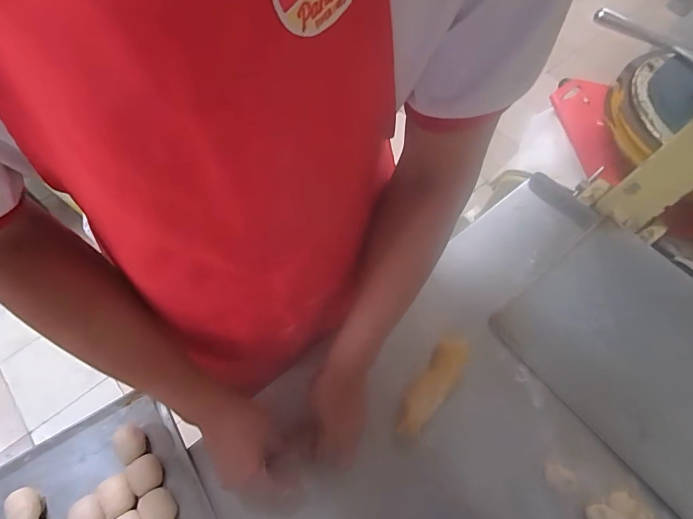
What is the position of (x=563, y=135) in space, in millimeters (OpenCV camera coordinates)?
(510, -290, 880)

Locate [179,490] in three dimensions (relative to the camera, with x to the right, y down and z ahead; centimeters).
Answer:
(-21.9, 30.4, 46.6)

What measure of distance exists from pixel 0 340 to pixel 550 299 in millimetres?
1778

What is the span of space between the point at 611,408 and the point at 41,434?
159.7 cm

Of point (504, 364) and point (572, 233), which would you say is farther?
point (572, 233)

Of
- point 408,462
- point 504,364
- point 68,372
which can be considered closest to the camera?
point 408,462

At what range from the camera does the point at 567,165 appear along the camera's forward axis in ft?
2.717

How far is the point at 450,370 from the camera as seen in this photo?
0.537 meters

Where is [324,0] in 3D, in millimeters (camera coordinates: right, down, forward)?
(-10, -115, 165)

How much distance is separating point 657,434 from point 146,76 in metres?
0.745

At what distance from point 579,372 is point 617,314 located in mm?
121

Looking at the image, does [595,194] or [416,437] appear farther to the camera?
[595,194]

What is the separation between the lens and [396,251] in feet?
1.204

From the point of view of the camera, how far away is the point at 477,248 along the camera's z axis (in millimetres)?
664

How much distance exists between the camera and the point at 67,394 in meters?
1.279

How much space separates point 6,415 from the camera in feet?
4.010

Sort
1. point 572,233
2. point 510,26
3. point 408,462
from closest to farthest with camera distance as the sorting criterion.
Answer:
point 510,26
point 408,462
point 572,233

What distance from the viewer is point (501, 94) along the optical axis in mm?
248

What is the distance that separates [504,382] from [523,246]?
0.245m

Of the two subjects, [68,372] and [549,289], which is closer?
[549,289]

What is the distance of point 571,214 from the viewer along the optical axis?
0.696 meters

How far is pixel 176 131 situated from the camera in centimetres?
16.8

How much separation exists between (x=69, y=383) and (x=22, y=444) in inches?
8.49
